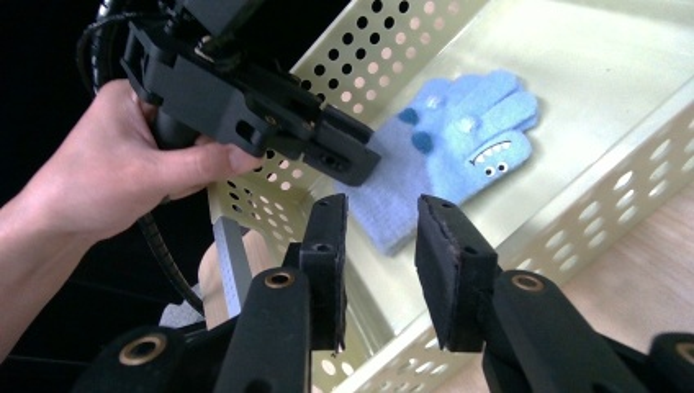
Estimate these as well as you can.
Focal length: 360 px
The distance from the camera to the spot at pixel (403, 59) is 11.1 inches.
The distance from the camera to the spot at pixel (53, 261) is 7.9 inches.
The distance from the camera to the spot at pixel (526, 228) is 4.3 inches.
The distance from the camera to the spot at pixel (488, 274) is 2.8 inches.
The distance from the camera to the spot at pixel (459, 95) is 9.2 inches.
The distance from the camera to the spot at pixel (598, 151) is 7.2 inches.
